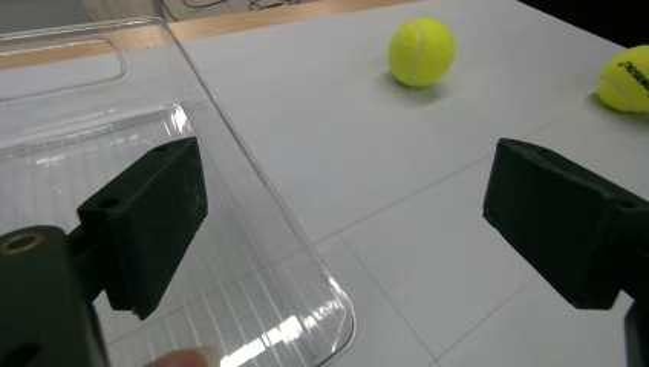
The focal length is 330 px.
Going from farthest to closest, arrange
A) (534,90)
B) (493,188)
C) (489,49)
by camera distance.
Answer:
(489,49), (534,90), (493,188)

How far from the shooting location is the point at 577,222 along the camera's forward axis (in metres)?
0.069

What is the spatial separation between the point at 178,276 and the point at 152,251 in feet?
0.419

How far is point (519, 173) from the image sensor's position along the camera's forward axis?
8.4 centimetres

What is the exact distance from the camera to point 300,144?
10.70 inches

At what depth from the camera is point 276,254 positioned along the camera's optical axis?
203 millimetres

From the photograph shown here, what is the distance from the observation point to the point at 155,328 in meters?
0.166

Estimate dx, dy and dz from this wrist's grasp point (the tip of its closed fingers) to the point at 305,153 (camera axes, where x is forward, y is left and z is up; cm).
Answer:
(15.7, 2.0, 1.9)

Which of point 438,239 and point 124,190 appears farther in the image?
point 438,239

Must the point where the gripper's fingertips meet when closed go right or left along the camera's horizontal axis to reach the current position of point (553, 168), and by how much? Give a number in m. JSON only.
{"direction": "right", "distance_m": 0.047}

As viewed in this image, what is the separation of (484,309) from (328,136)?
0.559 ft

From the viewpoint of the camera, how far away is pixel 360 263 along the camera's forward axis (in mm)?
206

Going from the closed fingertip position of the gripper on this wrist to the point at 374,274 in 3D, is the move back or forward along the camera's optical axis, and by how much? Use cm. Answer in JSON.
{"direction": "forward", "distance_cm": 9.4}

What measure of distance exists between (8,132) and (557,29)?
68.3 cm

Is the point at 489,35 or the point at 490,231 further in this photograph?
the point at 489,35

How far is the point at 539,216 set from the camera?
7.8 cm

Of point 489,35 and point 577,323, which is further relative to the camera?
point 489,35

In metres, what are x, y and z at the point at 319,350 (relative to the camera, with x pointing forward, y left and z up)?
(0.168, 0.003, -0.085)

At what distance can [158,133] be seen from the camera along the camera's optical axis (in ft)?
0.856

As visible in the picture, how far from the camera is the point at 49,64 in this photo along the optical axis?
1.050ft

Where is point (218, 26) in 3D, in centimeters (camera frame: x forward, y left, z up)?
(45.1, 14.5, 21.4)

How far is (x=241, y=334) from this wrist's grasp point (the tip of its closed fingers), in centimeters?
11.3

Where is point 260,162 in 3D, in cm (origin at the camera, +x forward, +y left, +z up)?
(25.3, 4.8, 1.6)

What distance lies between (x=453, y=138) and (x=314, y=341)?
21.6 cm

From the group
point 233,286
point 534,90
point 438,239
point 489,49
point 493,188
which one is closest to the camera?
point 493,188

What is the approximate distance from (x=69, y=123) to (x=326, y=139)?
7.90 inches

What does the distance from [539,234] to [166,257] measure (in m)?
0.089
